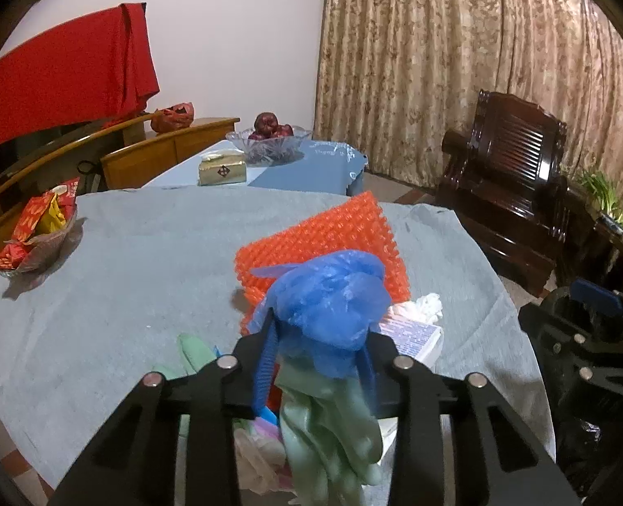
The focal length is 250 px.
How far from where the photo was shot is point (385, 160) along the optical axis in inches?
83.54

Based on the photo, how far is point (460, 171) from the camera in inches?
43.25

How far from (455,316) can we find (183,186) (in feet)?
2.028

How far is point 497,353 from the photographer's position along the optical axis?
0.662 feet

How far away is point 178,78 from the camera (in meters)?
1.192

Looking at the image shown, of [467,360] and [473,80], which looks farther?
[473,80]

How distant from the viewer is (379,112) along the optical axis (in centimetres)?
193.5

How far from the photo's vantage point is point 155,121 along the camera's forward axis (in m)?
1.038

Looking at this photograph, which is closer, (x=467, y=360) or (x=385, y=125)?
(x=467, y=360)

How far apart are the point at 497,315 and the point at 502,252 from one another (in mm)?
1086

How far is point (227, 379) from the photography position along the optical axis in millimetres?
67

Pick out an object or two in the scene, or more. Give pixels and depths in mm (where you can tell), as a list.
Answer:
- dark wooden armchair (510, 182): 1248 mm
- glass fruit bowl (268, 141)
- grey tablecloth (129, 273): 306 mm
- crumpled blue plastic bag (330, 297): 102 mm
- crumpled white tissue (428, 303): 225 mm
- printed white box (412, 334): 183 mm

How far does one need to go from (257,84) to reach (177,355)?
2.112 m

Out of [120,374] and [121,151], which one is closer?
[120,374]

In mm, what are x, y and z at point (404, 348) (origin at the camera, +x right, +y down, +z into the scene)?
(69, 71, 170)

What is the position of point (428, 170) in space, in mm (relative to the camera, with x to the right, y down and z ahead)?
(1003, -711, 1924)

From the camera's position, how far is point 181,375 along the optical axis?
19.6 cm

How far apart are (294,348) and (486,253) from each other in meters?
1.392
